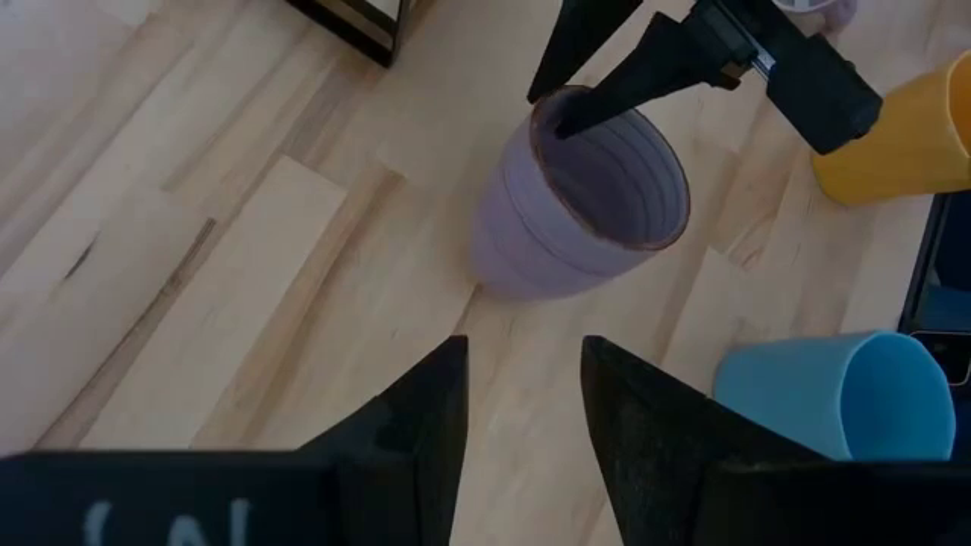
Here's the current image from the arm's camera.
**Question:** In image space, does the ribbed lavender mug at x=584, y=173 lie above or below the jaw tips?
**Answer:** Above

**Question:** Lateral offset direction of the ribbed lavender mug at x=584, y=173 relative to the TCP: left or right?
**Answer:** Right

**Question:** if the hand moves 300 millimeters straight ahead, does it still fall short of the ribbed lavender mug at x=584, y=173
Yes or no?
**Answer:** No

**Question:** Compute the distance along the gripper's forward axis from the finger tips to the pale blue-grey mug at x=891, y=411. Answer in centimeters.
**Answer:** 15.5 centimeters

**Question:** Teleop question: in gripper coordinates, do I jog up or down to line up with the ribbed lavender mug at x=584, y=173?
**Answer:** Up

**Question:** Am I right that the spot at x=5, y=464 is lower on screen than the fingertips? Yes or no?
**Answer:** Yes

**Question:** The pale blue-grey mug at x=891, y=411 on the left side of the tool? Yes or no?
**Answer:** No

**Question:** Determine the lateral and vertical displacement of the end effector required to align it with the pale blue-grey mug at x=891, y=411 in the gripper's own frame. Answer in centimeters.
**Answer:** 23.4 centimeters to the right / 12.2 centimeters down

